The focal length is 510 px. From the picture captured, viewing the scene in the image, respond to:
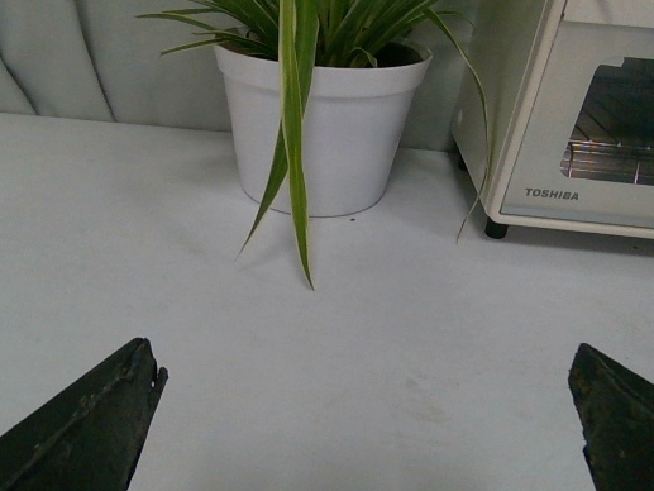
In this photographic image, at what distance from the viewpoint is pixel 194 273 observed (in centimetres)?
35.4

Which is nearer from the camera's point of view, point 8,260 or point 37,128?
point 8,260

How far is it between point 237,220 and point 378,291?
141 mm

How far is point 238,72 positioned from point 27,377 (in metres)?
0.25

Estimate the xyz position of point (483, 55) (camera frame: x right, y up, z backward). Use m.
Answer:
(0.134, 0.163, -0.441)

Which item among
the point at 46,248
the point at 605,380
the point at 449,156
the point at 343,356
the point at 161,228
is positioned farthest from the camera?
the point at 449,156

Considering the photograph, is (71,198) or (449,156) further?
(449,156)

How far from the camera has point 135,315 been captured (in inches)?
12.25

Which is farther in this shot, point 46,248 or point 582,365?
point 46,248

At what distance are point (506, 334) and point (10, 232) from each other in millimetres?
372

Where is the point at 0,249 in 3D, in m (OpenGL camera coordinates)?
(-0.240, -0.003, -0.361)

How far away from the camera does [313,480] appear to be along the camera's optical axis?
22.5 centimetres

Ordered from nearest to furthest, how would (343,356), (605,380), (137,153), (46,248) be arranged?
(605,380)
(343,356)
(46,248)
(137,153)

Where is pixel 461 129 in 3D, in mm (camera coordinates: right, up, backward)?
(132, 114, -507)

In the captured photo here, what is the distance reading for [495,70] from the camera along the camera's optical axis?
15.93 inches

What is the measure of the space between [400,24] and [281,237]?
0.619 ft

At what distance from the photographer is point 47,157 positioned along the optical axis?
50.3 cm

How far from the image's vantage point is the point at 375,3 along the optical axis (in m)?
0.38

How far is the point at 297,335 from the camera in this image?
30.8 cm

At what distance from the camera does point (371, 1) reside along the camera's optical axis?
1.209 ft

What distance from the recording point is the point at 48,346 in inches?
11.12

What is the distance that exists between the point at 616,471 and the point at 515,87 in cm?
31.8

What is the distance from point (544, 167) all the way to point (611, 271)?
0.11 m
